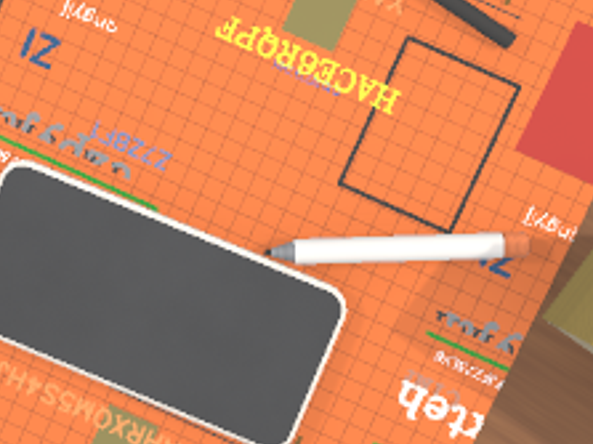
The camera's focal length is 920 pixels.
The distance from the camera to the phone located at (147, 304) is three hundred forty-seven millimetres.
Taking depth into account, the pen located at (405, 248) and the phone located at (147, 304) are ninety-eight millimetres apart.
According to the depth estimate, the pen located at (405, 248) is three hundred fifty-one millimetres from the camera.
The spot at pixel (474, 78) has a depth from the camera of three hundred fifty-eight millimetres.
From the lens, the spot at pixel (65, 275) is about three hundred forty-three millimetres away.
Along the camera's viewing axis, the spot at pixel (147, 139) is three hundred forty-nine millimetres out.
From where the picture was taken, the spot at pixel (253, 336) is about three hundred fifty-one millimetres away.
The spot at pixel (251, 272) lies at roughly three hundred forty-nine millimetres from the camera.
